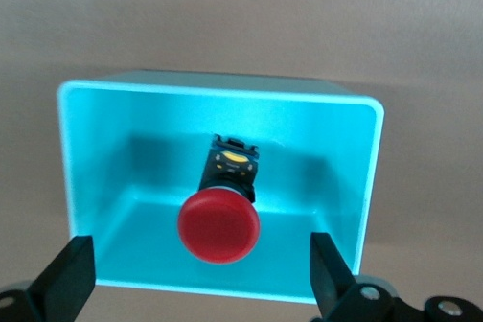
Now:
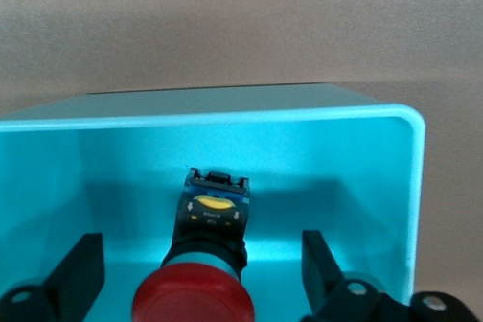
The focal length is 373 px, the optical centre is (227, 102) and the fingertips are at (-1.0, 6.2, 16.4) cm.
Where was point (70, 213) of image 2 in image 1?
[120, 159]
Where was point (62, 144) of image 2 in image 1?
[122, 104]
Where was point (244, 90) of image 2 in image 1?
[263, 78]
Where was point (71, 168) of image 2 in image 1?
[124, 124]
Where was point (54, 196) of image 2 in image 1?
[111, 145]
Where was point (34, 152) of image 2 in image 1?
[107, 108]
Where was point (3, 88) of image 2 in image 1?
[77, 59]
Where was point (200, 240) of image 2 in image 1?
[224, 179]
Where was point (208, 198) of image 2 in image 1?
[230, 153]
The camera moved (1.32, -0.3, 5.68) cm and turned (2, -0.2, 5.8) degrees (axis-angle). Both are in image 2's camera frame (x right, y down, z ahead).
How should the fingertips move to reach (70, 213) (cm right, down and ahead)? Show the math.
Same point in image 1: (120, 159)
Lens distortion: small
Corrected for the turn = (120, 159) rotated by (-2, 0.2, -5.8) degrees = (128, 183)
Shift in x = 128 − 70 = 58 px
Pixels from centre = 128 − 227 = -99 px
Depth = (focal length × move right − pixels from centre × move ahead) / shift = (373 × 1.32 − (-99) × 5.68) / 58 = (492.36 − (-562.32)) / 58 = 1054.68 / 58 = 18.2 cm
Right of the camera = (x − centre x) × depth / focal length = (70 − 227) × 18.2 / 373 = -7.7 cm
Down from the camera = (y − centre y) × depth / focal length = (213 − 102) × 18.2 / 373 = 5.4 cm
Offset = (right, down, depth) − fingertips = (-7.7, 5.4, 18.2) − (-1.0, 6.2, 16.4) = (-6.7, -0.8, 1.8) cm
If I closed now, would that point be between the fingertips? no
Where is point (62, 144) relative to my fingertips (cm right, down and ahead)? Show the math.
Same point in image 1: (122, 104)
Lens distortion: small
Corrected for the turn = (122, 104) rotated by (-2, 0.2, -5.8) degrees = (125, 128)
Shift in x = 125 − 62 = 63 px
Pixels from centre = 125 − 227 = -102 px
Depth = (focal length × move right − pixels from centre × move ahead) / shift = (373 × 1.32 − (-102) × 5.68) / 63 = (492.36 − (-579.36)) / 63 = 1071.72 / 63 = 17.0 cm
Right of the camera = (x − centre x) × depth / focal length = (62 − 227) × 17.0 / 373 = -7.5 cm
Down from the camera = (y − centre y) × depth / focal length = (144 − 102) × 17.0 / 373 = 1.9 cm
Offset = (right, down, depth) − fingertips = (-7.5, 1.9, 17.0) − (-1.0, 6.2, 16.4) = (-6.5, -4.3, 0.6) cm
If I closed now, would that point be between the fingertips? no
